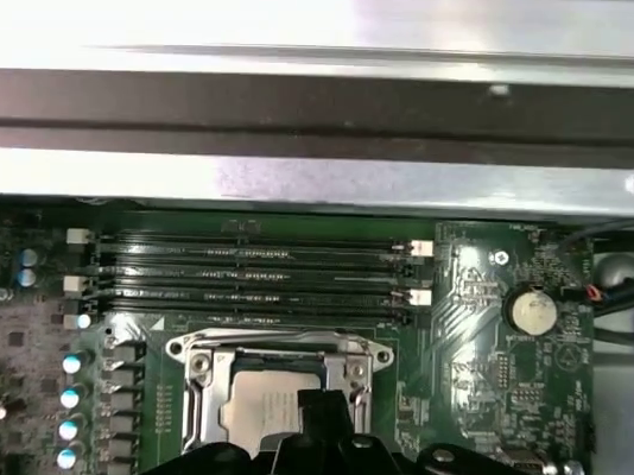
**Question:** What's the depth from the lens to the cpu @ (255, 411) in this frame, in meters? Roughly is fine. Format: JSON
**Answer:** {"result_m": 0.21}

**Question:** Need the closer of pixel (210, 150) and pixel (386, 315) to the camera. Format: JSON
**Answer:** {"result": "pixel (210, 150)"}

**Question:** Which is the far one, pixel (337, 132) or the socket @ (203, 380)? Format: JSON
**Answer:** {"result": "socket @ (203, 380)"}

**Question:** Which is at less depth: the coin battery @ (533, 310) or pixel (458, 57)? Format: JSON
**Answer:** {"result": "coin battery @ (533, 310)"}

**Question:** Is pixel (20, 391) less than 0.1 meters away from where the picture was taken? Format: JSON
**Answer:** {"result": false}

